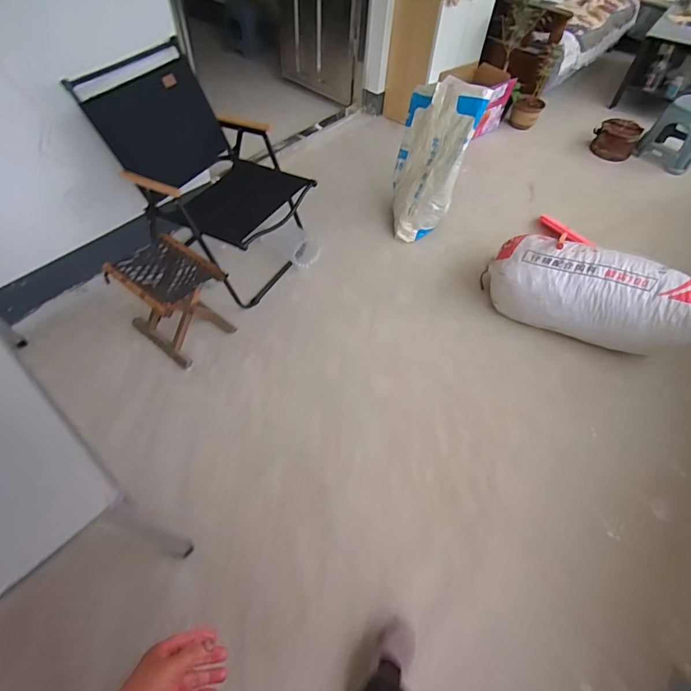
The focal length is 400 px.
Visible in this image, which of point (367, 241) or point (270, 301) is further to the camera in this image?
point (367, 241)

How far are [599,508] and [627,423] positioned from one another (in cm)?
36.1

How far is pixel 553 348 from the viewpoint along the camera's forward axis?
5.290ft

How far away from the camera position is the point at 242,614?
1.057 metres

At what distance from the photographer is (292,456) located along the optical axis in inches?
51.38

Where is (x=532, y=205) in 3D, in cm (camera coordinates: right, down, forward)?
(104.6, -78.1, 225.1)

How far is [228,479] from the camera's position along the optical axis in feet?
4.053

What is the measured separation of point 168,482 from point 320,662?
2.059 feet

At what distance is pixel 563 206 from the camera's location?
218.3 cm

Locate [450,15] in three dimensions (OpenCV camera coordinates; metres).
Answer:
(0.577, -1.815, 2.215)

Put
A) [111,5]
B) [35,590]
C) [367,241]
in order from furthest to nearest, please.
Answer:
[367,241] > [111,5] > [35,590]

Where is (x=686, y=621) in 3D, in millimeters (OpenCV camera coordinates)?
(925, 750, 1091)

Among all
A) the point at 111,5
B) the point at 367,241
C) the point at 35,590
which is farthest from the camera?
the point at 367,241

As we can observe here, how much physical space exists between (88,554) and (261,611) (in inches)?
18.59

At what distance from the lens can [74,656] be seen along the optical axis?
3.247 ft

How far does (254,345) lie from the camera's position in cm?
154.3

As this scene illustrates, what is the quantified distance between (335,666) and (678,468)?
1.249 m

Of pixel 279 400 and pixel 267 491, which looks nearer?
pixel 267 491

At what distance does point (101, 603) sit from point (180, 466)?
37.4 cm

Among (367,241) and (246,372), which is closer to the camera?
(246,372)

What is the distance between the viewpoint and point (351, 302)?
5.583ft

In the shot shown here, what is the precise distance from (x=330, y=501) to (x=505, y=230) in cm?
151.2

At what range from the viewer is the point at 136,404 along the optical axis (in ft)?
4.596
